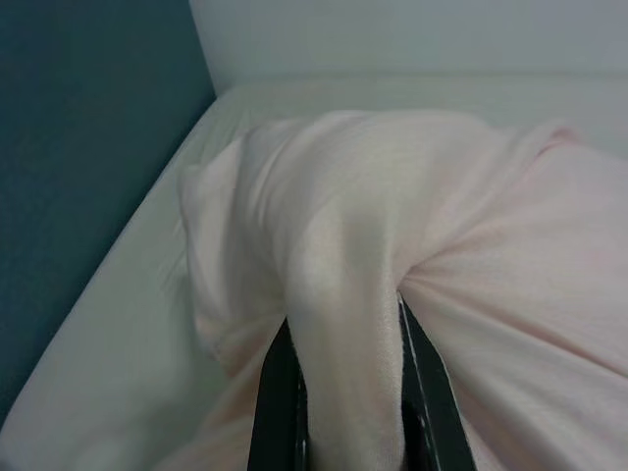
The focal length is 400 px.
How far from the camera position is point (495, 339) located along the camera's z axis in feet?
0.322

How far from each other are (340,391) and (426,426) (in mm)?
16

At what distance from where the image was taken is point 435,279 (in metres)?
0.103

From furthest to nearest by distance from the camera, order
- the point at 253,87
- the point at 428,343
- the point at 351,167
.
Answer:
the point at 253,87 > the point at 351,167 > the point at 428,343

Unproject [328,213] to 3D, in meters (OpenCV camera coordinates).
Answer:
(0.002, -0.004, 0.080)

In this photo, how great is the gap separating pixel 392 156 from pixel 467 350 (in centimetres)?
5.2

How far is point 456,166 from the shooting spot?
0.111m

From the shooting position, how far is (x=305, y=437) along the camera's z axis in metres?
0.067

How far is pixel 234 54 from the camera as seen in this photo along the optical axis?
864 mm

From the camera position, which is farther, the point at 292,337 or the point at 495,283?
the point at 495,283

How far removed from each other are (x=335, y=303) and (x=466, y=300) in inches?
1.87

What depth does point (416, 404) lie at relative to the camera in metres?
0.067

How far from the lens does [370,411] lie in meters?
0.064

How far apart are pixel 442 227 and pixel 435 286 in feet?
0.051

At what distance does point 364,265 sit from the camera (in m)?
0.073

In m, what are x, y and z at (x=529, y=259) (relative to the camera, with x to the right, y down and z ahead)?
(0.061, 0.007, 0.113)

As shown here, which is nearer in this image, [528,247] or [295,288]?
[295,288]

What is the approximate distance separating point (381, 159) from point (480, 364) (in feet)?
0.182

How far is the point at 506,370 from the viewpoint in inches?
3.74

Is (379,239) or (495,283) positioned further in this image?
(495,283)

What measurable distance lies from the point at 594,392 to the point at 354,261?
6.8 cm

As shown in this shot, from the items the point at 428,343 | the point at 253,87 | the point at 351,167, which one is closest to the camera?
the point at 428,343

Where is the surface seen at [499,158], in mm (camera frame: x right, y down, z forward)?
(58, -24, 125)
